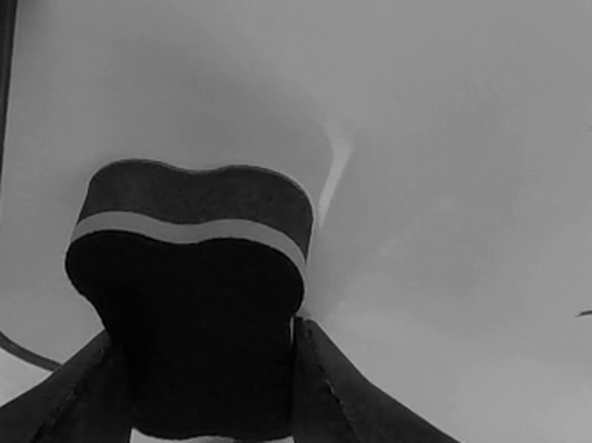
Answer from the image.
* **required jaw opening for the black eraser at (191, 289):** 0.039 meters
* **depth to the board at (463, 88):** 0.104 meters
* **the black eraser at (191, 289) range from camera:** 0.121 meters
